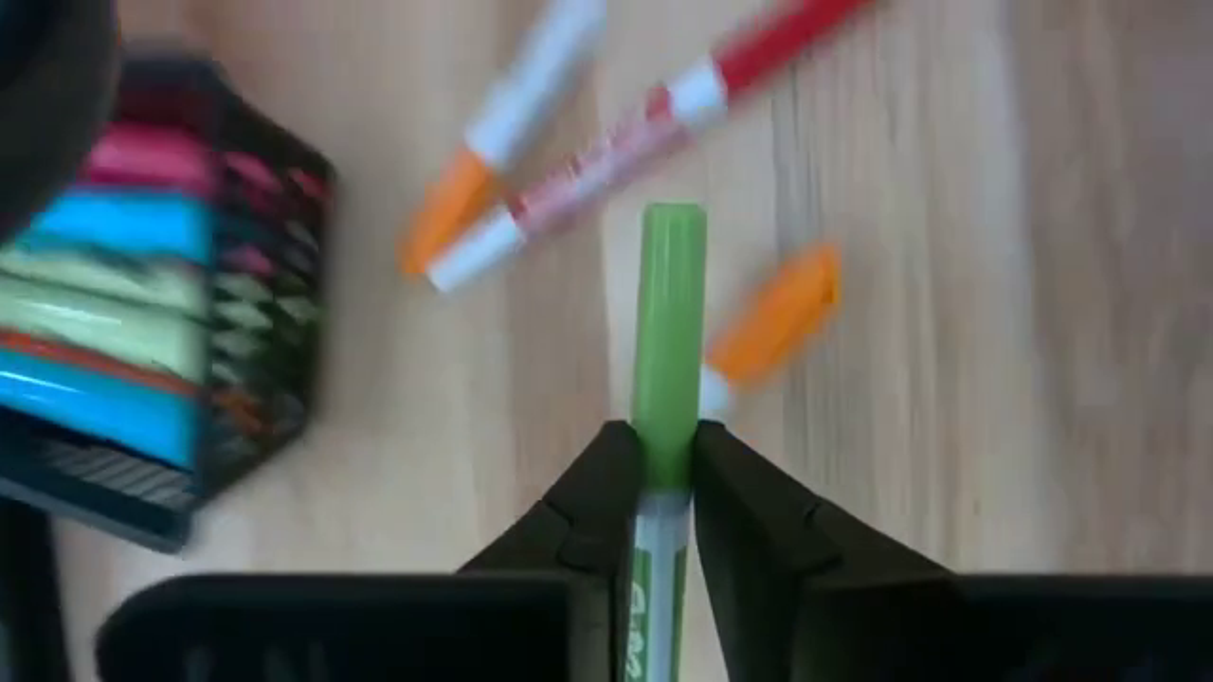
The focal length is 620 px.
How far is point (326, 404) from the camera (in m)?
0.189
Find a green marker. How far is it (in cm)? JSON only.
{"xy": [664, 389], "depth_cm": 9.6}
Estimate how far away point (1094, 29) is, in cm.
12.4
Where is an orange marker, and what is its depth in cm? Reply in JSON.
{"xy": [793, 304], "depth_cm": 13.9}
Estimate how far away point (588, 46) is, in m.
0.154
